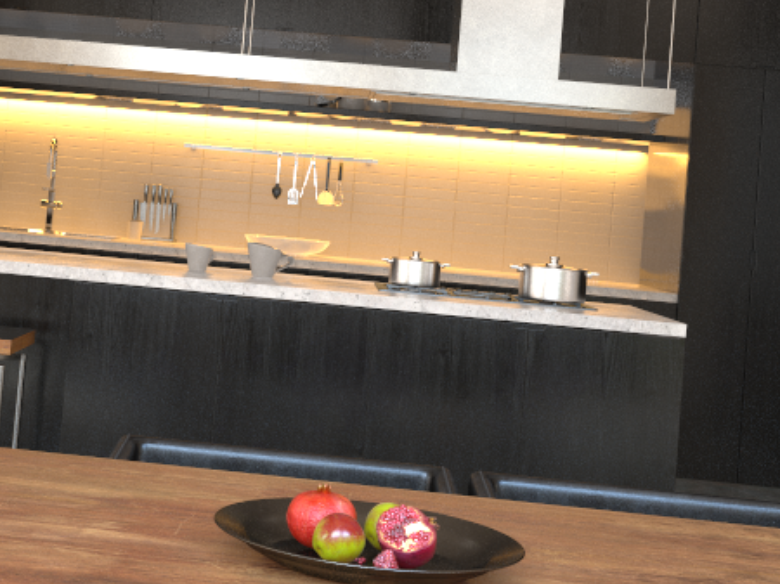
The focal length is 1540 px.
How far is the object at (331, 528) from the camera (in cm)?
216.2
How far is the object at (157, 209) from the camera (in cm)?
921.3
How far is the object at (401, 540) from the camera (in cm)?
213.8
